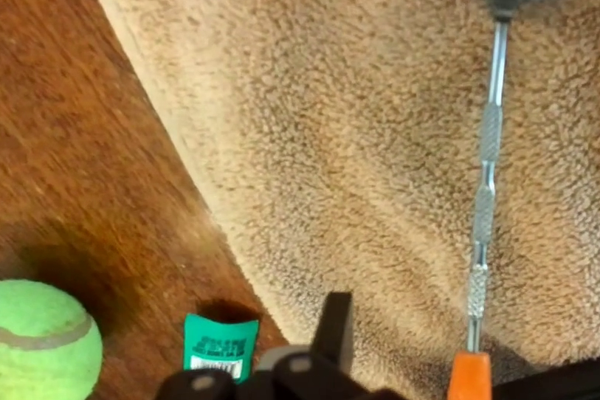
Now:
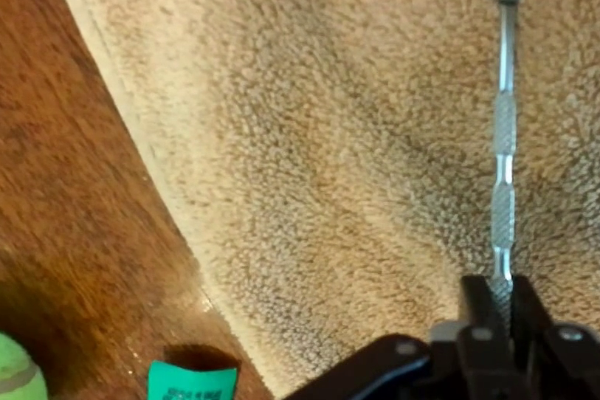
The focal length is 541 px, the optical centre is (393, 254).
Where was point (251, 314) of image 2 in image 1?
[271, 281]
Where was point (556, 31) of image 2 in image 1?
[544, 45]
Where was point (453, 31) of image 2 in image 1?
[451, 42]
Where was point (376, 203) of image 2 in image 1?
[379, 189]
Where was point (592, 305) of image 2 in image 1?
[562, 282]
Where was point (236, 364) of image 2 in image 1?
[258, 317]
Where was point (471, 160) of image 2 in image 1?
[463, 155]
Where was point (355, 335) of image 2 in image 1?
[359, 297]
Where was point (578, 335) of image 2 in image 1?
on the gripper
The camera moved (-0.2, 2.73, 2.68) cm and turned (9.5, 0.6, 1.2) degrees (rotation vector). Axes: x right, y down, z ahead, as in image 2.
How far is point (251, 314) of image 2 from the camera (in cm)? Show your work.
In image 1: (271, 281)
Lens distortion: small
Without the rotation = (271, 281) rotated by (-9.5, -0.6, -1.2) degrees = (264, 375)
Disparity in y = 375 - 314 = 61 px
Pixels from centre = 375 - 254 = 121 px
Depth = (focal length * move down - pixels from centre * move ahead) / disparity = (541 * 2.73 - 121 * 2.68) / 61 = (1476.93 - 324.28) / 61 = 1152.65 / 61 = 18.9 cm
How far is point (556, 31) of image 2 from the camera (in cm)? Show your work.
In image 1: (544, 45)
Lens distortion: small
Without the rotation = (544, 45) rotated by (-9.5, -0.6, -1.2) degrees = (528, 140)
Disparity in y = 140 - 31 = 109 px
Pixels from centre = 140 - 254 = -114 px
Depth = (focal length * move down - pixels from centre * move ahead) / disparity = (541 * 2.73 - (-114) * 2.68) / 109 = (1476.93 - (-305.52)) / 109 = 1782.45 / 109 = 16.4 cm
